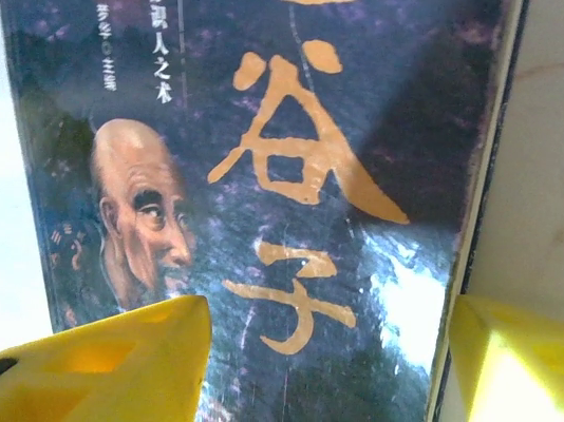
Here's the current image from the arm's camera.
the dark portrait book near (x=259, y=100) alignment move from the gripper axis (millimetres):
left 16 and up 44
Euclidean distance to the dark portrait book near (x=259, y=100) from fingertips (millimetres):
51
